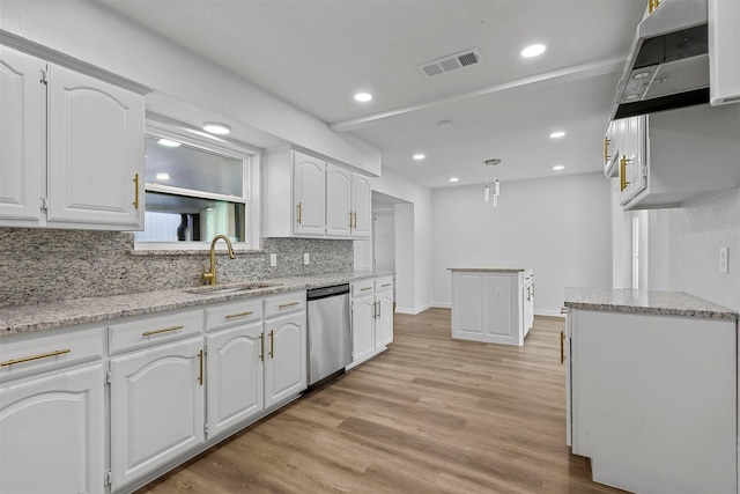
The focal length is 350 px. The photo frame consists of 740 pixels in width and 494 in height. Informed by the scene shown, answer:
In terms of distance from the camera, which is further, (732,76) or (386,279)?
(386,279)

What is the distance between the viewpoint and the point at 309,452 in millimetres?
2086

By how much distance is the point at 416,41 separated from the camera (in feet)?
7.38

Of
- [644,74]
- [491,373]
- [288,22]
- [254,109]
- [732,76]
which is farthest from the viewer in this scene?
[491,373]

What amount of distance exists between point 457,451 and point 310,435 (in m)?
0.93

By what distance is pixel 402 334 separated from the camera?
503 cm

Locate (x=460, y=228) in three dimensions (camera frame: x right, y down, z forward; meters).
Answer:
(1.85, -0.38, 7.13)

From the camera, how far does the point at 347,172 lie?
401 cm

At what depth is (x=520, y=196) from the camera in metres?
6.57

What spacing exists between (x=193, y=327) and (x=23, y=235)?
3.12 feet

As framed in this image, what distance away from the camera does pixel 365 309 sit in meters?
3.72

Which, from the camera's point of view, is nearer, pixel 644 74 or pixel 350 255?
pixel 644 74

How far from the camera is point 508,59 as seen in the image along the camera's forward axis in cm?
246

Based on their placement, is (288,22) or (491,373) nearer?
(288,22)

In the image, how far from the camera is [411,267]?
666 centimetres

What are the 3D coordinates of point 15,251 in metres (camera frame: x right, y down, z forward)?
(-1.78, 0.02, 1.75)

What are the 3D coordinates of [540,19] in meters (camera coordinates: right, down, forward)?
(1.00, -1.33, 2.04)

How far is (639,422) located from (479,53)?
2.35 meters

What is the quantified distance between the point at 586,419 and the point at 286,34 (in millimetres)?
2798

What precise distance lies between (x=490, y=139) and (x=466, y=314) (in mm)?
2242

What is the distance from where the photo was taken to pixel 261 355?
7.91ft

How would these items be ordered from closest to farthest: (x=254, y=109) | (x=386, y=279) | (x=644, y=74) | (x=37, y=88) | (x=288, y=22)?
1. (x=644, y=74)
2. (x=37, y=88)
3. (x=288, y=22)
4. (x=254, y=109)
5. (x=386, y=279)

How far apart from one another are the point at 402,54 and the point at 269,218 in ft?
6.02
